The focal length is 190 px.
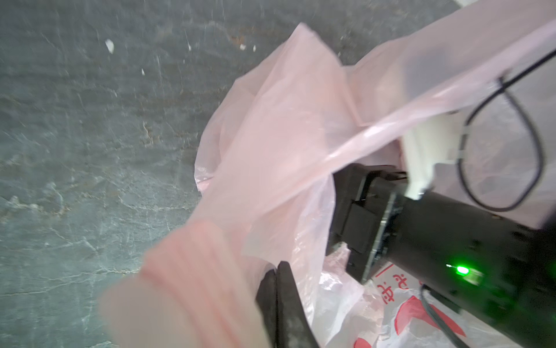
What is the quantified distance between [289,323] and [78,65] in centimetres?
25.9

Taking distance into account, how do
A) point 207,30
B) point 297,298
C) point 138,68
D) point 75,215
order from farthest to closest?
point 207,30 → point 138,68 → point 75,215 → point 297,298

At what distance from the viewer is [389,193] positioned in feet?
0.366

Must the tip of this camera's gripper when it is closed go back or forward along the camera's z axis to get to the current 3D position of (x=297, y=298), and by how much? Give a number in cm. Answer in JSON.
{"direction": "back", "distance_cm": 2.4}

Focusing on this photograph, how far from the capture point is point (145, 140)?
7.64 inches

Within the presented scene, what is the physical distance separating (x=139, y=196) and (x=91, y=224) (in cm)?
4.3

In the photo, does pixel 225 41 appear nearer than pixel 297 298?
No

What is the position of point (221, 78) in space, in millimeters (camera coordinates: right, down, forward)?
(-64, -93, 221)

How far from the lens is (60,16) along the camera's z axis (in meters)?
0.177

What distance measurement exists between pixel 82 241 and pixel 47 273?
0.104ft

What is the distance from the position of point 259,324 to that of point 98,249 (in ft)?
0.652

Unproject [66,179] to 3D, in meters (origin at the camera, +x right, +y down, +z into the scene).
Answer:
(-0.188, 0.012, 0.173)

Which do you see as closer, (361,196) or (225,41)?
(361,196)

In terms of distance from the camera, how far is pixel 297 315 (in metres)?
0.064

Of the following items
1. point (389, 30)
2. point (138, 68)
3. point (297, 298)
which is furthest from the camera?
point (389, 30)

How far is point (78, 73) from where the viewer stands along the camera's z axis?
0.587 ft

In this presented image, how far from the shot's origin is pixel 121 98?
18.9 centimetres

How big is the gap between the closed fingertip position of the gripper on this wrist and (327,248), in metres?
0.059

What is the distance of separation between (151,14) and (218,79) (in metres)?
0.086

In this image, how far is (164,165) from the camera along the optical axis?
19.8 cm

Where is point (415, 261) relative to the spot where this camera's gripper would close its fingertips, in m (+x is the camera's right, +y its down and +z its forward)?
(0.087, 0.004, 0.027)

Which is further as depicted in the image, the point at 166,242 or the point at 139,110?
the point at 139,110

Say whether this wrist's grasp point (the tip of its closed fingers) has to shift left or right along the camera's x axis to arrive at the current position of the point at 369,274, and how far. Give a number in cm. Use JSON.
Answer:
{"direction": "right", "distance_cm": 5.9}

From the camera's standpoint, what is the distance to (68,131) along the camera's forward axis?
0.175m

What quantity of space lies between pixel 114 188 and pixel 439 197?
0.264 m

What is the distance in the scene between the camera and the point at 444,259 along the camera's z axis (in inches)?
4.34

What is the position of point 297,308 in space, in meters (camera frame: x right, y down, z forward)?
(0.007, 0.045, 0.066)
